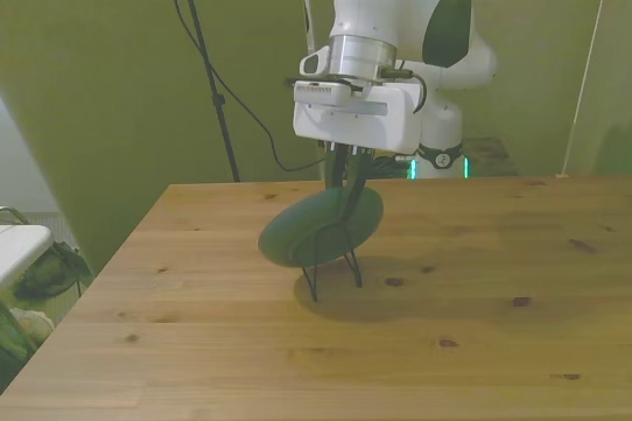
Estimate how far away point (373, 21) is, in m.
0.529
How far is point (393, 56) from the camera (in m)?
0.555
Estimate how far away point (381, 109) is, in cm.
53.4
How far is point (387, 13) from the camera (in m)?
0.533
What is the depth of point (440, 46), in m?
0.597
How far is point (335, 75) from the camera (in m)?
0.544
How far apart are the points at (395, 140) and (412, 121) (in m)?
0.029
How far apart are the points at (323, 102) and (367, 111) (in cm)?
8.1
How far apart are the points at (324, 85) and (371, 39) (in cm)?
8.6
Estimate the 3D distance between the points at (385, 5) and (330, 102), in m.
0.134
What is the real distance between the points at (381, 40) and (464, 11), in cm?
13.3
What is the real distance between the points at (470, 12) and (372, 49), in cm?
15.8
